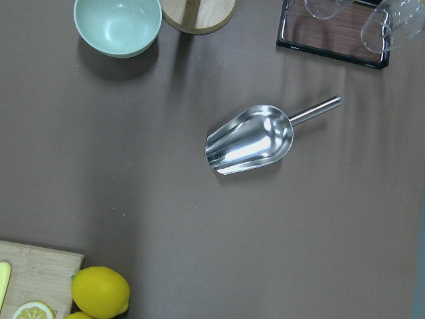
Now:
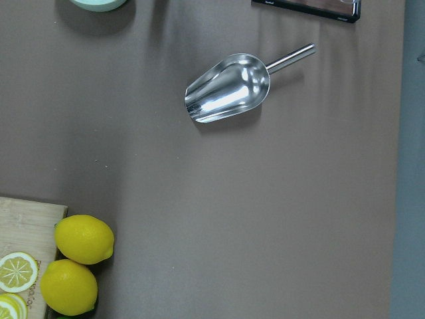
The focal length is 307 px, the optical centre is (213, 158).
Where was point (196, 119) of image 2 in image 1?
[217, 170]
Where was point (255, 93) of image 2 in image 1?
[278, 144]
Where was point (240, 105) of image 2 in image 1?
[261, 157]
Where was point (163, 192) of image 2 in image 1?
[179, 242]
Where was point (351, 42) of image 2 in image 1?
[377, 89]
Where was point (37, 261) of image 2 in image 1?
[53, 311]
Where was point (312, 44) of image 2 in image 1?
[338, 97]
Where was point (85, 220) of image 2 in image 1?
[102, 274]
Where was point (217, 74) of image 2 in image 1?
[240, 123]
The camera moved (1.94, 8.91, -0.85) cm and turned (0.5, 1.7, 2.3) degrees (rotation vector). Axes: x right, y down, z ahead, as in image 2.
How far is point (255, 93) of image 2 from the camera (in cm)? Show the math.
Same point in image 1: (278, 144)
Lens distortion: small
With the camera's turn undone = (278, 144) rotated by (-0.5, -1.7, -2.3) degrees = (268, 144)
Shift in y = 144 - 93 = 51 px
Pixels from centre = 144 - 158 = -14 px
Depth = (focal length * move down - pixels from centre * move ahead) / shift = (307 * 8.91 - (-14) * (-0.85)) / 51 = (2735.37 - 11.9) / 51 = 2723.47 / 51 = 53.4 cm
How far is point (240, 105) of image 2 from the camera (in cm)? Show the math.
Same point in image 1: (261, 157)
Lens distortion: small
With the camera's turn undone = (261, 157) rotated by (-0.5, -1.7, -2.3) degrees = (252, 158)
Shift in y = 158 - 105 = 53 px
Pixels from centre = 158 - 158 = 0 px
Depth = (focal length * move down - pixels from centre * move ahead) / shift = (307 * 8.91 - 0 * (-0.85)) / 53 = (2735.37 - 0) / 53 = 2735.37 / 53 = 51.6 cm
